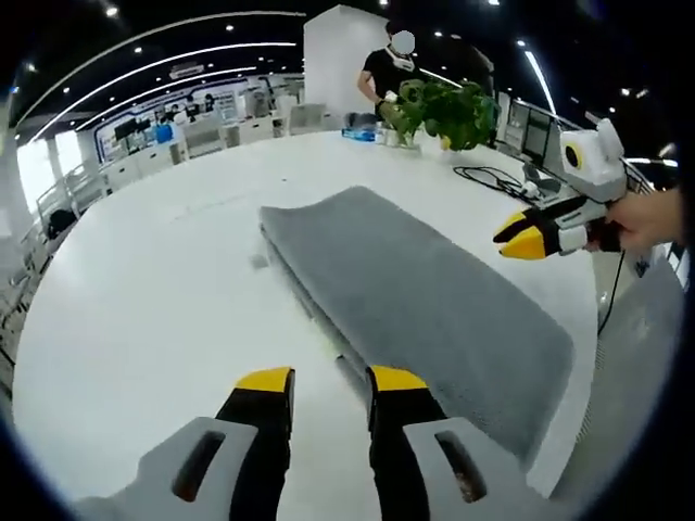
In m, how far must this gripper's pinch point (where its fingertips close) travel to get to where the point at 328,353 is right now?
0.043

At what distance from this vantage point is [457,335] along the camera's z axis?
0.561 ft

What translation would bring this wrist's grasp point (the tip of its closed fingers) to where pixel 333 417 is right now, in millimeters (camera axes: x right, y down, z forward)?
(-1, 50, 1)

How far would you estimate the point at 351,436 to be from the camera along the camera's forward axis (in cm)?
11.5

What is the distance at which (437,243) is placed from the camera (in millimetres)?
274

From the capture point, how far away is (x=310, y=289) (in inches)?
8.20

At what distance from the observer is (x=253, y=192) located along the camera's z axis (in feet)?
1.301

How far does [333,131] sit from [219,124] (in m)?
1.937

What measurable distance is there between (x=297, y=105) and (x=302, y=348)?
2.869 meters

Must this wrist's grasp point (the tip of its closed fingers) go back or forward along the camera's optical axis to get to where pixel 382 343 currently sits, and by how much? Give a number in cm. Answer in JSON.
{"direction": "forward", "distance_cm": 4.4}

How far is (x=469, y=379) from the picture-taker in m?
0.140

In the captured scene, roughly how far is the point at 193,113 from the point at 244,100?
313.3 centimetres

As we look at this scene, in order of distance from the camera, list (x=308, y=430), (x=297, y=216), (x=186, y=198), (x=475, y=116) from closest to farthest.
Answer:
(x=308, y=430) < (x=297, y=216) < (x=186, y=198) < (x=475, y=116)

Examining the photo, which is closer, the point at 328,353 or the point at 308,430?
the point at 308,430

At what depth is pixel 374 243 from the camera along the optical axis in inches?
10.55

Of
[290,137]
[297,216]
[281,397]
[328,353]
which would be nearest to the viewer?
[281,397]

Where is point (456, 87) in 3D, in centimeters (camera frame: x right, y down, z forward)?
(36.8, -55.3, 49.2)

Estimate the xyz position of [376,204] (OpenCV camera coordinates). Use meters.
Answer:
(0.057, -0.091, 0.347)

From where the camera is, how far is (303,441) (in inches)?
4.38

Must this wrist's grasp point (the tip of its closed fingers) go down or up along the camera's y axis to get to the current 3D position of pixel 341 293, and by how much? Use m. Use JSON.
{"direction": "up", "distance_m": 0.023}

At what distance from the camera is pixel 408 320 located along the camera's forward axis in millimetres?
185

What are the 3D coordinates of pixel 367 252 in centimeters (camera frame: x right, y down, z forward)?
(3.1, -1.2, 25.5)

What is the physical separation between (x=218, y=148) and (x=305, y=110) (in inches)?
43.92

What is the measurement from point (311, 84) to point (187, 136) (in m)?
2.102

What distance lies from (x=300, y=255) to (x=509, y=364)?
9.15 inches

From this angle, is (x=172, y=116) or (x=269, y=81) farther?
(x=269, y=81)

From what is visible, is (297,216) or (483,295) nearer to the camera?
(483,295)
